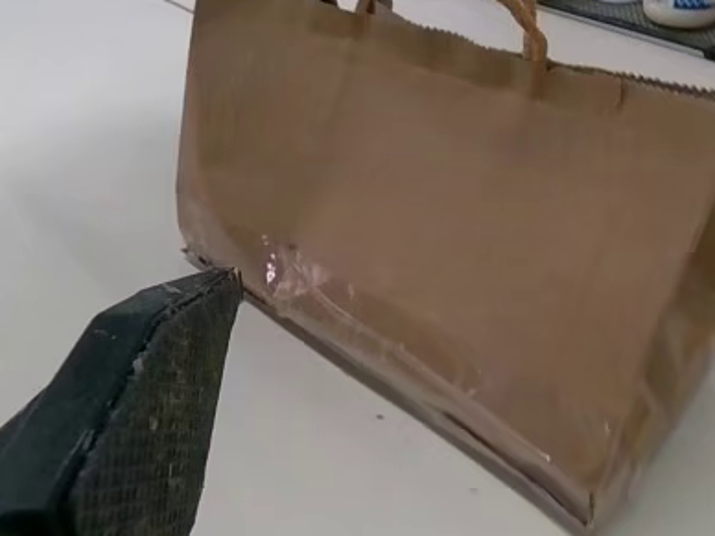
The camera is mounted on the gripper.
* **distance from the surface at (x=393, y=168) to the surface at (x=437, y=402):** 8 cm
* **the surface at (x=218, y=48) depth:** 28 cm
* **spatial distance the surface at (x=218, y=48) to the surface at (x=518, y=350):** 16 cm
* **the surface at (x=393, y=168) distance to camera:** 24 cm
